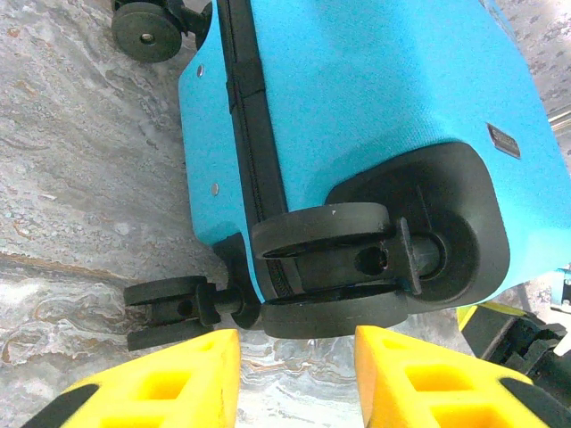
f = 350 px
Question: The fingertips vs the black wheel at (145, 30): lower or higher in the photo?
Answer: lower

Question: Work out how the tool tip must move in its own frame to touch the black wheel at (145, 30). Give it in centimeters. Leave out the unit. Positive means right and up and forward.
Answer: [-12.7, 8.6, 26.3]

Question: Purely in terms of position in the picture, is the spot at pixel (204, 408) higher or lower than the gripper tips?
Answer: lower

